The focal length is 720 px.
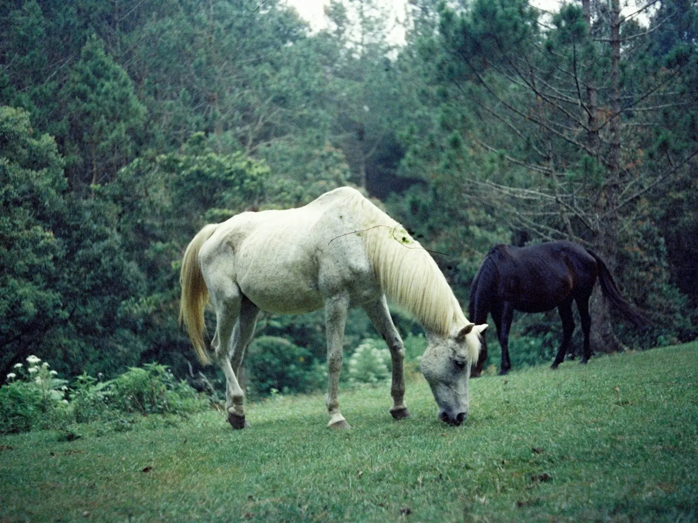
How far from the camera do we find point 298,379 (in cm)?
2202

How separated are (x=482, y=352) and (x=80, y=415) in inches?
205

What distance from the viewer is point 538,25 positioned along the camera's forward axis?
1421 cm

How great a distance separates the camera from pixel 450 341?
691 cm

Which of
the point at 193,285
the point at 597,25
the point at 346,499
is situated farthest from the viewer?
the point at 597,25

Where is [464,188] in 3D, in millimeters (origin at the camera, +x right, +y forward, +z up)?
(2482, 15438, 1574)

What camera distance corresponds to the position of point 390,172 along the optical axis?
39594 mm

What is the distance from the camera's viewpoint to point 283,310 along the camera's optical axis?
26.8 feet

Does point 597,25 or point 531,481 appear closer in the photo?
point 531,481

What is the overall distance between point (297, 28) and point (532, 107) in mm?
21446

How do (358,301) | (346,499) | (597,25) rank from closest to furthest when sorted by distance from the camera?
1. (346,499)
2. (358,301)
3. (597,25)

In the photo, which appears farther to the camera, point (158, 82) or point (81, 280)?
point (158, 82)

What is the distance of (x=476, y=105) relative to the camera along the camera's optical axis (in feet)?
55.4

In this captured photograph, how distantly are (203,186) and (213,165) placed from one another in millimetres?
626

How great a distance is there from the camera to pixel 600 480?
14.6 ft

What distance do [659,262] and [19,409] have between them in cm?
1422

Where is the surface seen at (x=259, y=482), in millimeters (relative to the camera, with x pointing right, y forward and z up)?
(-653, 5273, -1619)

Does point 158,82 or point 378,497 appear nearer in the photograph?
point 378,497

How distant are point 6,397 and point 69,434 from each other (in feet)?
7.40

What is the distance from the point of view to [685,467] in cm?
452

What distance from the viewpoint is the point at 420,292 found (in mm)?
7012

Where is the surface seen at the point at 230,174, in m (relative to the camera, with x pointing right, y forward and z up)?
(-3.17, 19.28, 2.34)

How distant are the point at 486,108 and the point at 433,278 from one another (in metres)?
9.57
